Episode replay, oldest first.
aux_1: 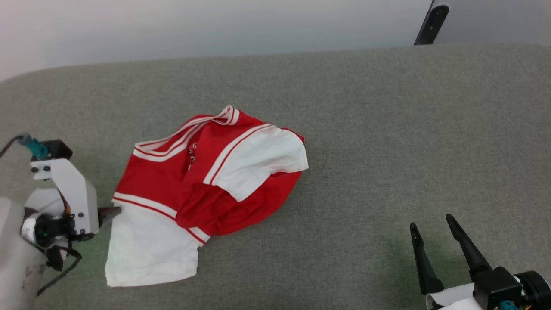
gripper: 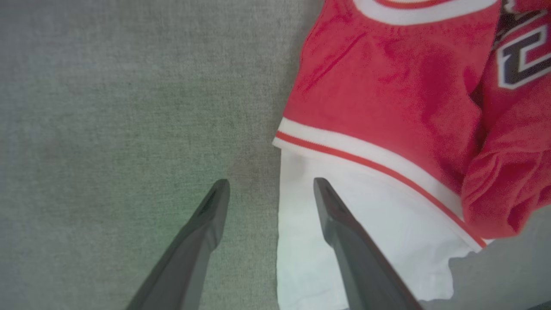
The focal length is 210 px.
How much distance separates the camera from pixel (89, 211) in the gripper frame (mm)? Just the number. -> 119
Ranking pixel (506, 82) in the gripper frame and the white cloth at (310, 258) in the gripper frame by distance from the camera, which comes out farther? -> white cloth at (310, 258) in the gripper frame
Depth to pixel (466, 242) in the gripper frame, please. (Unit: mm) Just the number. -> 141
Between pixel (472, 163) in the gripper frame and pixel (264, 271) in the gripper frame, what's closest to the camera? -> pixel (472, 163) in the gripper frame
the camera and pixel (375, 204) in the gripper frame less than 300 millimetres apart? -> Yep
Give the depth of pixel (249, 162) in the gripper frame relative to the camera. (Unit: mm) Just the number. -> 127
